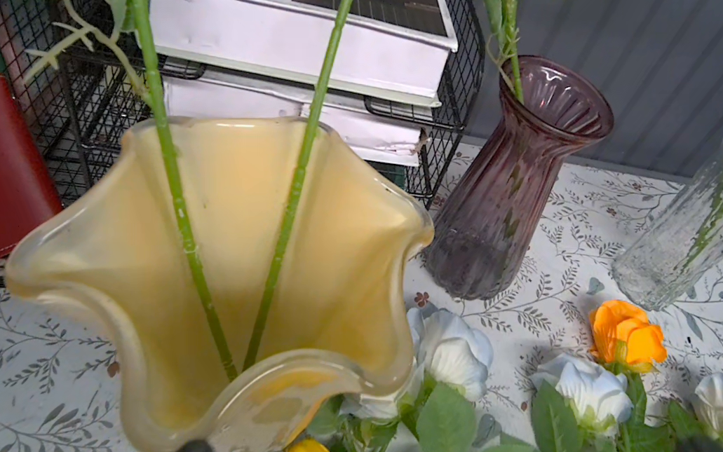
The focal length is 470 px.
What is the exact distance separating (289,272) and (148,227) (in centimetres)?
8.2

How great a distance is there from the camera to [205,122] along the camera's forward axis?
22.7 centimetres

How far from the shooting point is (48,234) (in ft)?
0.597

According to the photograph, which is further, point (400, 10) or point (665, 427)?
point (665, 427)

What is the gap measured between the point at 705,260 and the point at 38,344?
592 mm

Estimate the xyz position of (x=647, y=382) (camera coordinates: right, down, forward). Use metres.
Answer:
(0.295, 0.152, 0.451)

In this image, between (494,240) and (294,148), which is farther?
(494,240)

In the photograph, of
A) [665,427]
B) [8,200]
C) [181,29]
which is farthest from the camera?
[665,427]

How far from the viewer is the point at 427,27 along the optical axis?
10.69 inches

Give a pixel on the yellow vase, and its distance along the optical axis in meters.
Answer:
(220, 248), 0.263 meters

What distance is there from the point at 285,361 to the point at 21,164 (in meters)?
0.283

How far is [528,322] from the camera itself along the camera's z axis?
0.471 m

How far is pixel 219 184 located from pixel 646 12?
56.3cm

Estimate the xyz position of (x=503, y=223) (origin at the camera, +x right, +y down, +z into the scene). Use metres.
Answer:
(0.129, -0.002, 0.407)

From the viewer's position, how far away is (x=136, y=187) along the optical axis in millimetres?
210

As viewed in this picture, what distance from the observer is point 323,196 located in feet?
0.812

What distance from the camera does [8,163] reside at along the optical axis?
1.151 feet

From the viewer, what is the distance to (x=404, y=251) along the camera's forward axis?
0.647ft
